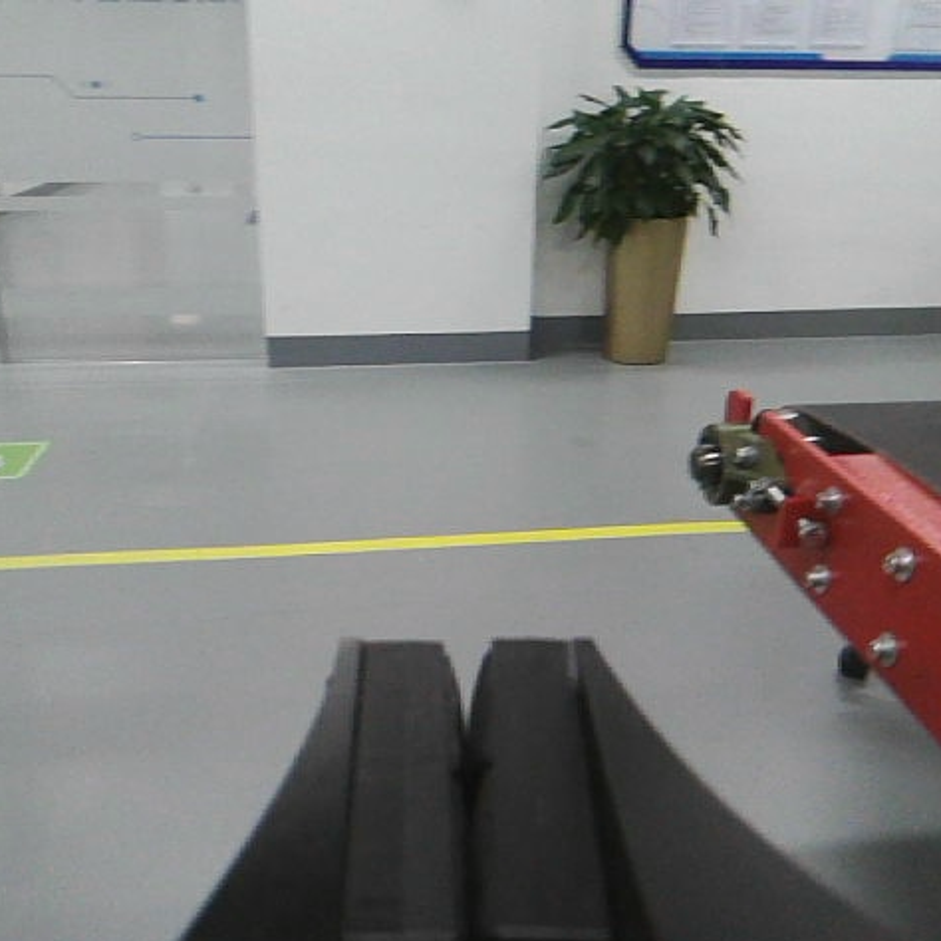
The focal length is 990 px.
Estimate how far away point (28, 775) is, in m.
1.48
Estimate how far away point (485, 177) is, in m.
3.33
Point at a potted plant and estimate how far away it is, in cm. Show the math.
Pixel: (646, 157)
Opposite edges: (606, 354), (653, 90)
Size in the image = √((653 - 606)² + (354 - 90)²) = 268 px
True size ≈ 90.1 cm
Distance = focal length × true size / size in the image = 990 × 90.1 / 268 = 332.8 cm
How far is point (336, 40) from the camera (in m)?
3.14
